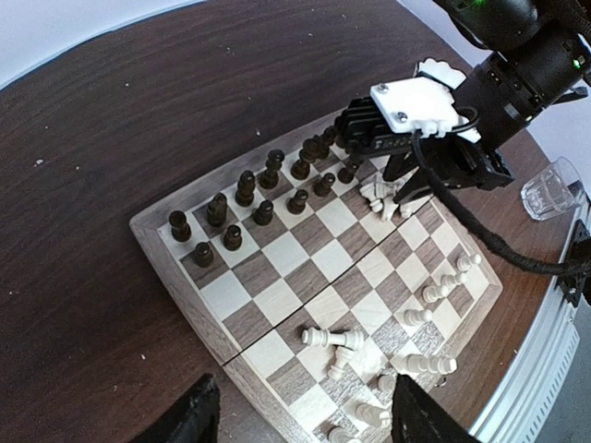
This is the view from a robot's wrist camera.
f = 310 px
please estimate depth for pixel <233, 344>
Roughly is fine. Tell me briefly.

Around 0.22 m.

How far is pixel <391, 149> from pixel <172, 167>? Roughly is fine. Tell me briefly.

About 0.21 m.

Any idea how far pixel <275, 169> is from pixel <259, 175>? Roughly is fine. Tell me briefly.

They're about 0.03 m apart.

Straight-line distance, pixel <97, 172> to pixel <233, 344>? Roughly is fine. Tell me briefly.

Somewhere around 0.22 m.

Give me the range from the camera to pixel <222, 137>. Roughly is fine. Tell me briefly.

The depth is 0.31 m.

